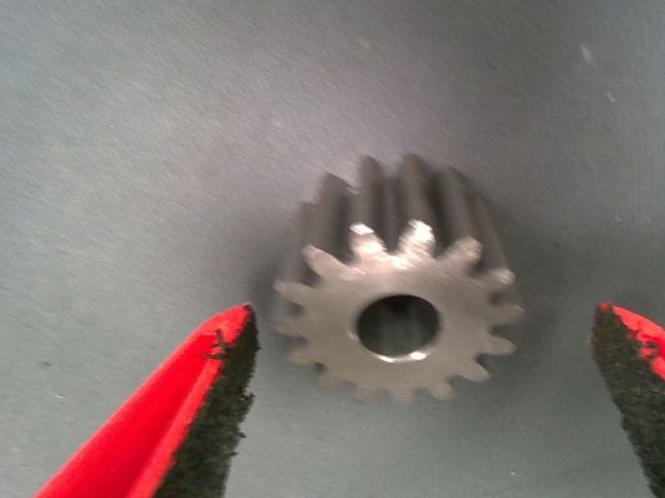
Check whether the silver-grey gear at (393, 283) measures more than 6 cm from side to side. Answer yes or no.
No.

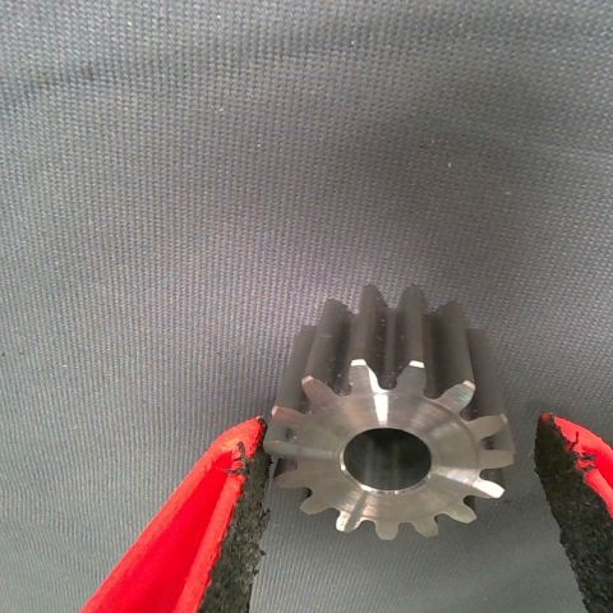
Check whether the gear at (388, 424) measures more than 5 cm from side to side. Answer yes or no.
No.

